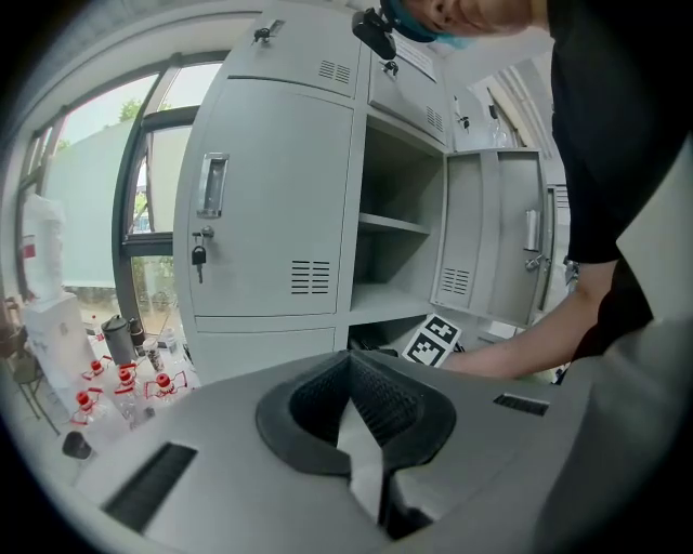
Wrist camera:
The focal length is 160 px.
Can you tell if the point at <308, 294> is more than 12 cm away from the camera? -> yes
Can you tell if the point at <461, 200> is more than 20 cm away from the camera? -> yes
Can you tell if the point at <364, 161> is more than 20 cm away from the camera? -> yes
